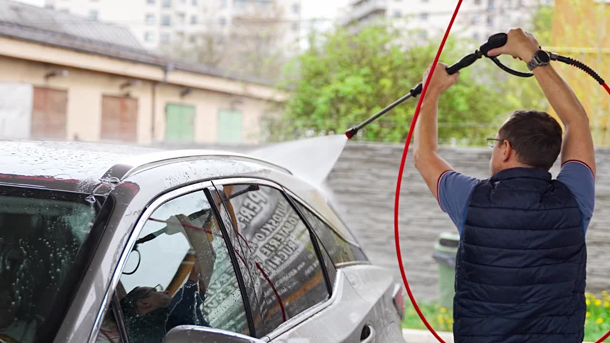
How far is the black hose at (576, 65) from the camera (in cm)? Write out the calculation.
Endpoints: (550, 53), (604, 81)
True span ≈ 26.6 cm
Span in the image = √((604 − 550)² + (81 − 53)²) = 61 px
Focal length ≈ 680 px
Distance from the camera = focal length × true span ÷ span in the image = 680 × 26.6 ÷ 61 = 296.5 cm
